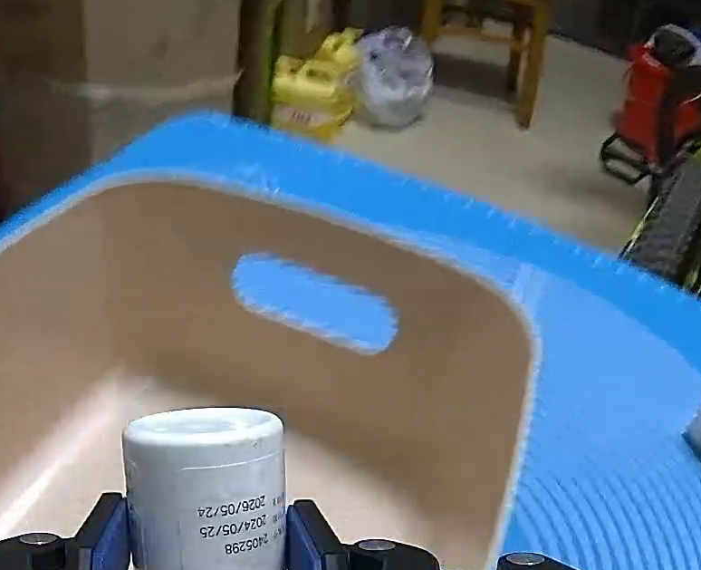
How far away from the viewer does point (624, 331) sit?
464 mm

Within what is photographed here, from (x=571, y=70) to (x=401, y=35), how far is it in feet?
3.717

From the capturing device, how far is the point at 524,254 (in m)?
0.519

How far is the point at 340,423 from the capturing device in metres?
0.326

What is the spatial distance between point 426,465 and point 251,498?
0.672 ft

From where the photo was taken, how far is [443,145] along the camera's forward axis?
69.24 inches

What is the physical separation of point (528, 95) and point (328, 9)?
656 millimetres

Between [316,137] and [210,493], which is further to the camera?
[316,137]

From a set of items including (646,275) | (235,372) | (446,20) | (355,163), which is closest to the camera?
(235,372)

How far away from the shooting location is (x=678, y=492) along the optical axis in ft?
1.163

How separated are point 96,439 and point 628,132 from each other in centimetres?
209.4

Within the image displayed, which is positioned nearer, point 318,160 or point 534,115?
point 318,160

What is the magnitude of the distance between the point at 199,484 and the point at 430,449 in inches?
8.15

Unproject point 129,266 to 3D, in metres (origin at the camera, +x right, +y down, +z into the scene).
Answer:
(-0.104, -0.010, 0.311)

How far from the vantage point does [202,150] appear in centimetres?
57.1

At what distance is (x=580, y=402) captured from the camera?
1.306 feet

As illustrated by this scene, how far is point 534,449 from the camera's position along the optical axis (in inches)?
14.28

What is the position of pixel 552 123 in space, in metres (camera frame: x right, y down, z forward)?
(0.652, -0.514, 2.058)

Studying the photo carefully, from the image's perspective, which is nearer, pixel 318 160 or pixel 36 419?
pixel 36 419

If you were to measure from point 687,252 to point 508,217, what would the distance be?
21.3 cm

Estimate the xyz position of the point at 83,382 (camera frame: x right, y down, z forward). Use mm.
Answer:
(-132, 48, 316)

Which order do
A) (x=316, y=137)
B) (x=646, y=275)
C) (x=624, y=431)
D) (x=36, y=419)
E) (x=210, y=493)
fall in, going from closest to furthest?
1. (x=210, y=493)
2. (x=36, y=419)
3. (x=624, y=431)
4. (x=646, y=275)
5. (x=316, y=137)

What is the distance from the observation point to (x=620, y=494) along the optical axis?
1.138 ft
